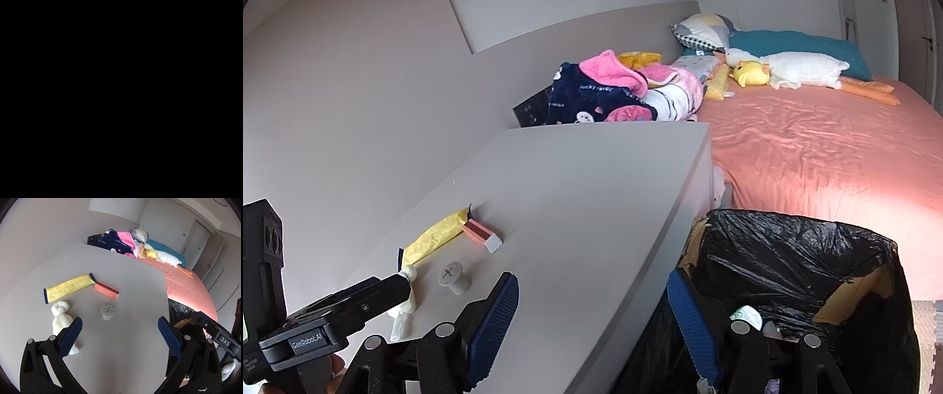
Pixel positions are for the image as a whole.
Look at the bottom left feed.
(1) 10 millimeters of clearance, enough for the pink box at pixel <107, 290>? (Y/N)
Solution: N
(2) Which one is closer up, the grey table at pixel <120, 348> or the pink box at pixel <107, 290>?
Solution: grey table
(3) Any idea how far the grey cap at pixel <107, 312> is from the pink box at pixel <107, 290> (mm)? Just the number.
Solution: 66
(4) From the white tissue wad at pixel <61, 317>, how far is the grey table at pixel <120, 348> (mm)? Just the number.
Solution: 125
(5) Estimate the physical length of the pink box at pixel <107, 290> from the picture. Answer in mm. Just the number.
Solution: 67
